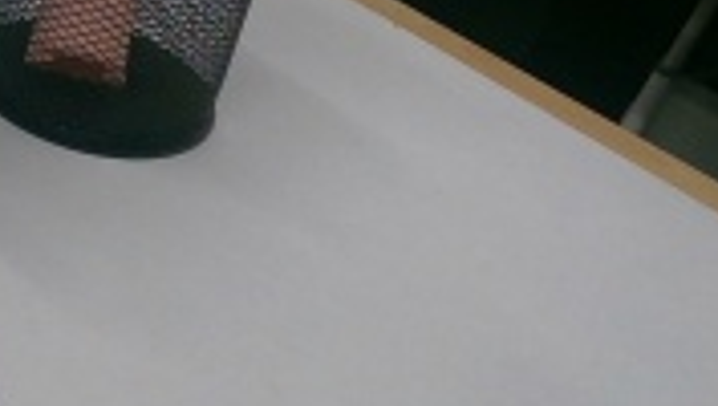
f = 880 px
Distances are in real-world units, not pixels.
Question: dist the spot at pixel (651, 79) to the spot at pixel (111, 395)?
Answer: As the crow flies, the spot at pixel (651, 79) to the spot at pixel (111, 395) is 160.9cm.

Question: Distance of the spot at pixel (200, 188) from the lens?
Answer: The range from the camera to the spot at pixel (200, 188) is 27.6cm.

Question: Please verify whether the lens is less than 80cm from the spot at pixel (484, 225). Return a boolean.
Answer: true

